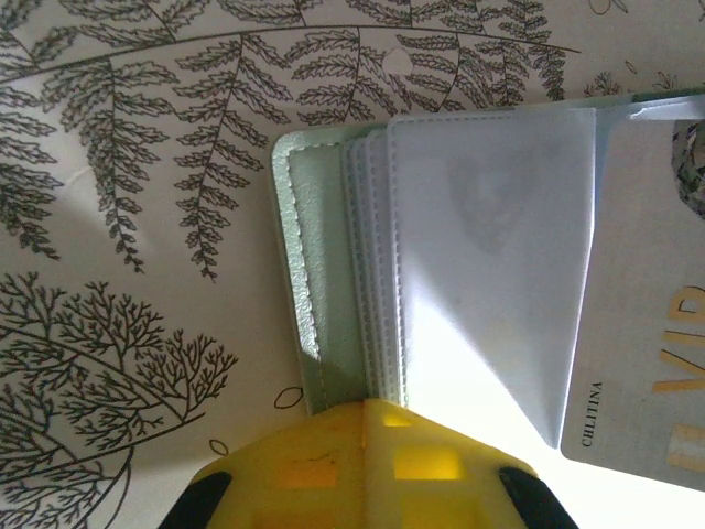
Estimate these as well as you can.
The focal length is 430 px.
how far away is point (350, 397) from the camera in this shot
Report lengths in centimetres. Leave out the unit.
9.0
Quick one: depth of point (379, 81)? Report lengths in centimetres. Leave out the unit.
9.1
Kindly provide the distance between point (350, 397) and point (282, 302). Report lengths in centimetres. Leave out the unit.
2.5
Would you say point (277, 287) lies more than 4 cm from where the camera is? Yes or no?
yes
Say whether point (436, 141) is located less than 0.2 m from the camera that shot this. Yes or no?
yes
